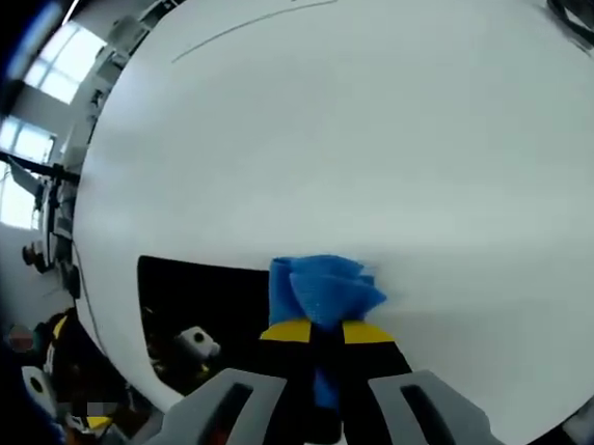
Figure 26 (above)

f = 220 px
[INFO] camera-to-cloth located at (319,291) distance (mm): 98
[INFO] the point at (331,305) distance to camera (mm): 97
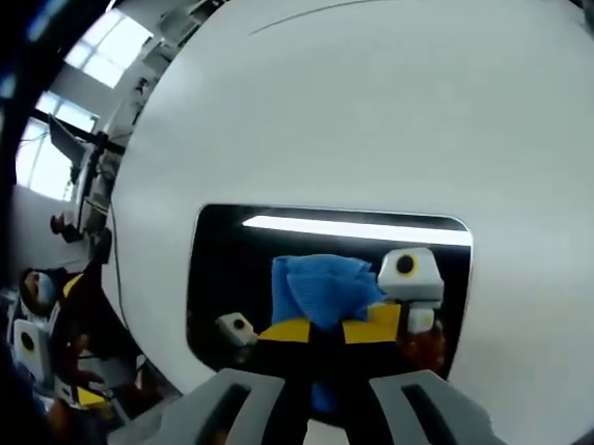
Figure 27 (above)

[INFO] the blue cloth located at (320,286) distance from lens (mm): 100
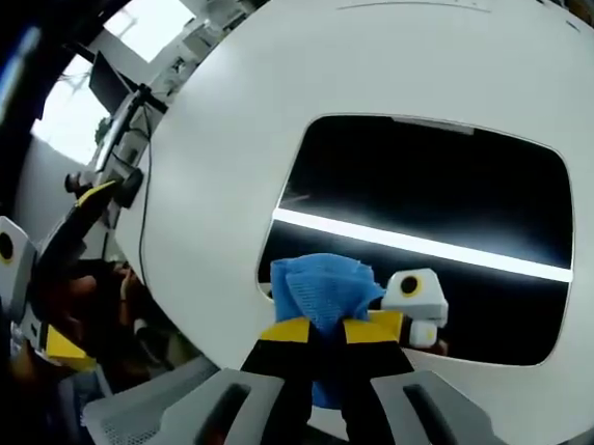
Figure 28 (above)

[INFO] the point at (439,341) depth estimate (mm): 93
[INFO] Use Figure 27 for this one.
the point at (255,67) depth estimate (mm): 233
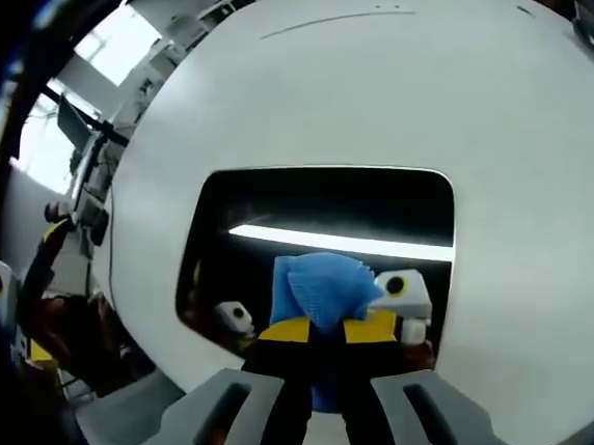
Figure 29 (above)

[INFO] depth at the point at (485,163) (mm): 113
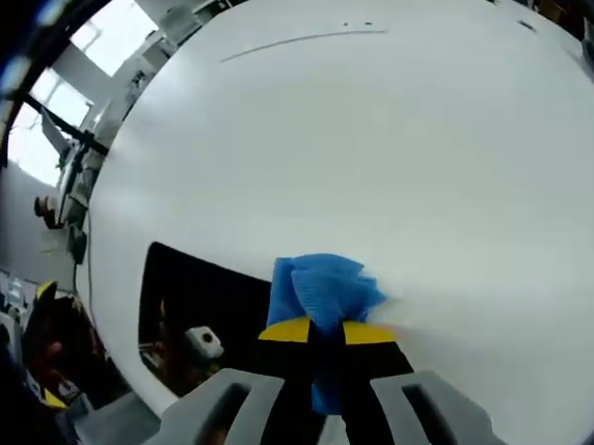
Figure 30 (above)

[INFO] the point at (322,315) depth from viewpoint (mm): 100
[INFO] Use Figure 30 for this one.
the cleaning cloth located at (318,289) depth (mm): 104
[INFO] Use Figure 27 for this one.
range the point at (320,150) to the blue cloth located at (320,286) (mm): 106
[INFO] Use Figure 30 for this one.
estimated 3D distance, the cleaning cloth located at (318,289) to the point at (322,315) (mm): 14
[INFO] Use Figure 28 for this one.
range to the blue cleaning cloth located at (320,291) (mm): 102
